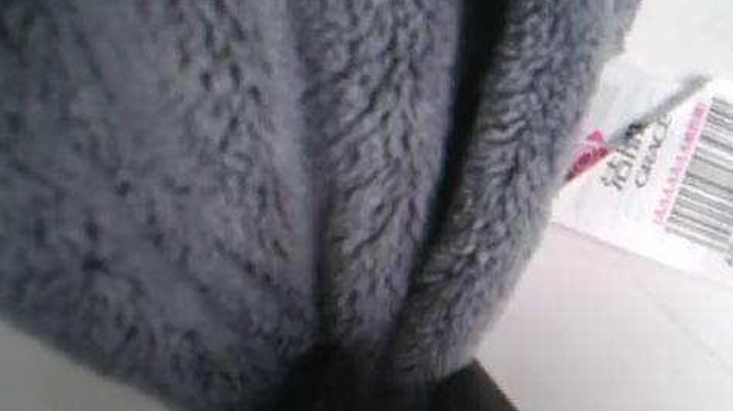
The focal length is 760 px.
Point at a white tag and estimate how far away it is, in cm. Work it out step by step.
Pixel: (695, 189)
Edges: (656, 260), (722, 81)
Size in the image = √((722 − 656)² + (260 − 81)²) = 191 px
True size ≈ 3.0 cm
Depth = focal length × true size / size in the image = 760 × 3.0 / 191 = 11.9 cm
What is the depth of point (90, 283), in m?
0.10
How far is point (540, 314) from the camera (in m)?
0.12
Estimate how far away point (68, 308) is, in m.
0.10
